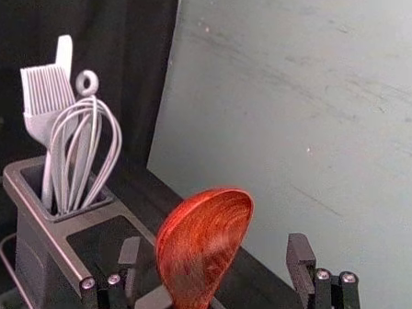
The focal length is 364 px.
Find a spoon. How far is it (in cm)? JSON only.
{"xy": [202, 246], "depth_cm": 20.1}
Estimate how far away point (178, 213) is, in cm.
18.1
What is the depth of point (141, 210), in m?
0.523
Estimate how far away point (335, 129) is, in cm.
68.2
